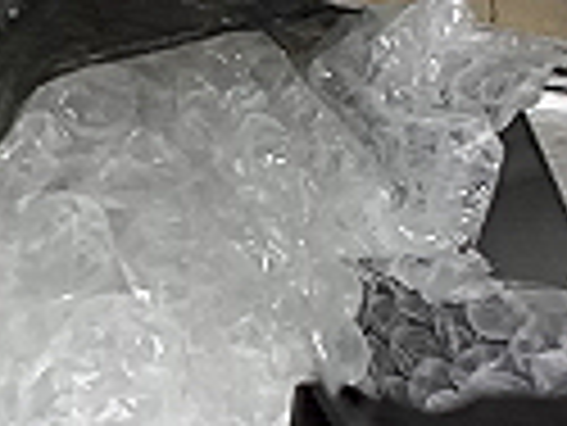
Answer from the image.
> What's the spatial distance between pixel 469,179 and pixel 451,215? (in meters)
about 0.019 meters
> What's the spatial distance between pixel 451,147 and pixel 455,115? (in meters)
about 0.015 meters
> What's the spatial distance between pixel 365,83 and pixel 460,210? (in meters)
about 0.076 meters
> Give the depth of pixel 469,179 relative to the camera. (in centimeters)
about 20.1 centimeters
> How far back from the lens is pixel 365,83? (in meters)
about 0.205 meters
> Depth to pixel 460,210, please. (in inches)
about 7.9 inches
